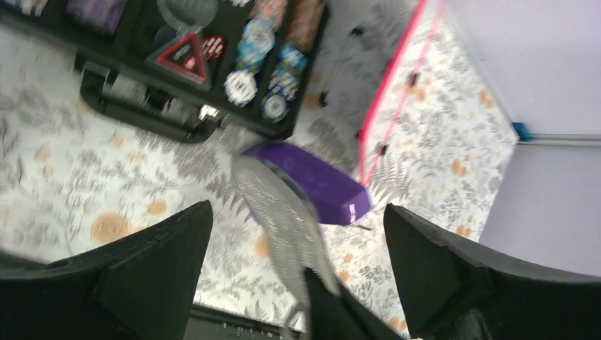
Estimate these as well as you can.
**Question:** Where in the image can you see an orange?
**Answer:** no orange in view

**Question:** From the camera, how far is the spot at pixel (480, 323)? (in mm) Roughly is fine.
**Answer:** 68 mm

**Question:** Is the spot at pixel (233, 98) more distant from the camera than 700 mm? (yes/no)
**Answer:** no

